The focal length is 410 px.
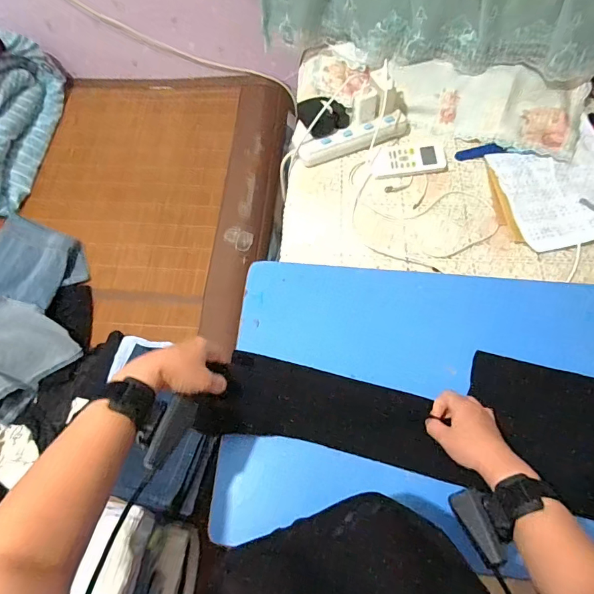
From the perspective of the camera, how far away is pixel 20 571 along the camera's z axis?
0.28 meters

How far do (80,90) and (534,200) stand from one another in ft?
4.44

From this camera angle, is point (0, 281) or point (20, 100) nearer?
point (0, 281)

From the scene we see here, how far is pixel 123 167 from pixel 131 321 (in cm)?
50.3

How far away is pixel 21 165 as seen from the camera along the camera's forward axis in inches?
46.90

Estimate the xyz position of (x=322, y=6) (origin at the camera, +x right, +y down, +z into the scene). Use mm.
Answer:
(47, -535, 763)

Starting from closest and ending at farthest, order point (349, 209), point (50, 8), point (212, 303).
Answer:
point (349, 209) < point (212, 303) < point (50, 8)

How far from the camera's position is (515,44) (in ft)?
2.46

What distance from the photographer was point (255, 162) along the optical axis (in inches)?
46.87

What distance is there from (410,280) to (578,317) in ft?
0.83

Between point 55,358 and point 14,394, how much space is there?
10.0 centimetres

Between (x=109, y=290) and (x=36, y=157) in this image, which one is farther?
(x=36, y=157)

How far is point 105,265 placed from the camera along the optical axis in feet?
3.56

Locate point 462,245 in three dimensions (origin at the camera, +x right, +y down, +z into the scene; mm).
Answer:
(280, -87, 699)

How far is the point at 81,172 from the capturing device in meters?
1.21

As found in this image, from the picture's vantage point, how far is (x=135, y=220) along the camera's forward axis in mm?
1142

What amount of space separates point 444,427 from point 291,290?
296 millimetres

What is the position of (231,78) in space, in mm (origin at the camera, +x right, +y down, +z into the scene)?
(-210, -702, 1325)

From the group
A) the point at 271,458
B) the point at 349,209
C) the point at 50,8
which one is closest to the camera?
the point at 271,458

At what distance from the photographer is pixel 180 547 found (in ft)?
2.40

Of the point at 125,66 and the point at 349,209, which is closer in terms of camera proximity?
the point at 349,209

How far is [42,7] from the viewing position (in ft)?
3.85

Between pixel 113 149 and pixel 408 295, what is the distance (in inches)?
40.97
